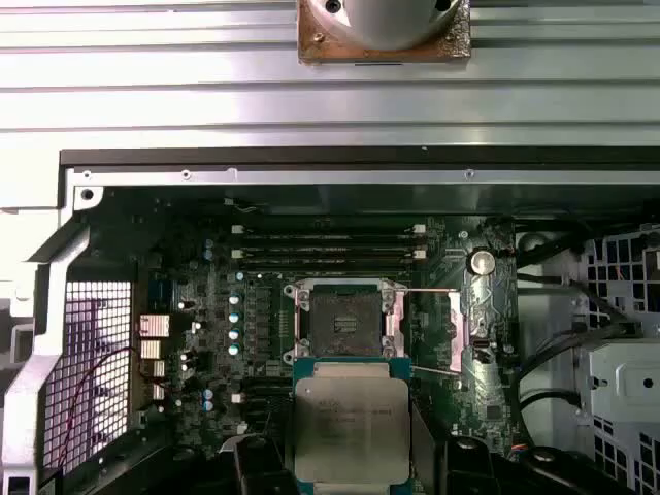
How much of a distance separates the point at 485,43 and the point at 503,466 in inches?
14.63

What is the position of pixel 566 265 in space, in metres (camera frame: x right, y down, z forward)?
(0.210, 0.012, 0.357)

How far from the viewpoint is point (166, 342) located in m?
0.33

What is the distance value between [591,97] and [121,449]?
47.7 cm

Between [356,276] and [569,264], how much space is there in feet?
0.62

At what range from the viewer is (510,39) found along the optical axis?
368 millimetres

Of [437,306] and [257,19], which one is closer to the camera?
[437,306]

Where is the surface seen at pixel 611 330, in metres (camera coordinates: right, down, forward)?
(0.187, 0.052, 0.268)

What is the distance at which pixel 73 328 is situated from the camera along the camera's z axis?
0.796ft

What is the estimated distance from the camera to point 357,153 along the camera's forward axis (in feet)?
0.65

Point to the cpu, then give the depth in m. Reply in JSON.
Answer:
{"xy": [351, 427], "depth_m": 0.150}

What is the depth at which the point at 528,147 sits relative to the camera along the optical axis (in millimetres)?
195

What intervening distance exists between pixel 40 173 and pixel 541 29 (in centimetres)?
40.9

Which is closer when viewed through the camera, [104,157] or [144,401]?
[104,157]

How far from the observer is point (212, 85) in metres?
0.37

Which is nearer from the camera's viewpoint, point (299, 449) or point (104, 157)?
point (299, 449)

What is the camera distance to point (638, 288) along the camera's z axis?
0.29m

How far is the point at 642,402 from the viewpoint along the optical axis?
0.25m
